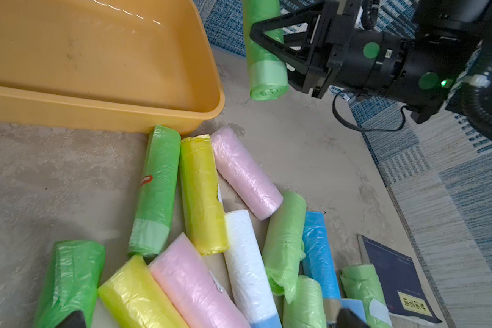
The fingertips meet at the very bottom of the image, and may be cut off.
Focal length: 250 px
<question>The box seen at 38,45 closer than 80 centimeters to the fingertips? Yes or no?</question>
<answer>Yes</answer>
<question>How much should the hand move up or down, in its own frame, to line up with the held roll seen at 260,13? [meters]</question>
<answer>0.11 meters up</answer>
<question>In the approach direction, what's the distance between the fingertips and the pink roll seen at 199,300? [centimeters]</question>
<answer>Around 10 centimeters</answer>
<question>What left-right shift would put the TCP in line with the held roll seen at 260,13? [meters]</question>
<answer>0.06 meters to the right</answer>
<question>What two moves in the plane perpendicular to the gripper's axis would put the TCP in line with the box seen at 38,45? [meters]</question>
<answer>0.21 meters to the left, 0.08 meters up</answer>
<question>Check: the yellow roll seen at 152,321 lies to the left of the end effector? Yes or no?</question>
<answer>Yes</answer>
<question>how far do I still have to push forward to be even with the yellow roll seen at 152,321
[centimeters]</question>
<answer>Around 8 centimeters</answer>
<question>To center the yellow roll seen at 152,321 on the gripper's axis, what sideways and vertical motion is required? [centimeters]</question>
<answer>5 centimeters to the left, 11 centimeters down</answer>
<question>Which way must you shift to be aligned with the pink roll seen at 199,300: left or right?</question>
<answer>Left</answer>
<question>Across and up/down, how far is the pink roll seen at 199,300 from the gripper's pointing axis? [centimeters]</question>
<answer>1 centimeter to the left, 12 centimeters down</answer>
